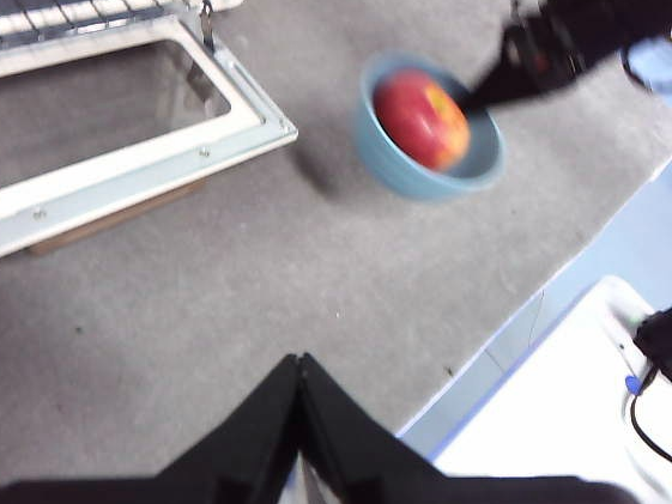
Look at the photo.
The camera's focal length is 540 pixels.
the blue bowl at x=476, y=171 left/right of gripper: right
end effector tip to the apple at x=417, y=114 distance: 0.342 m
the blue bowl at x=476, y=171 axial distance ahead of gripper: 0.333 m
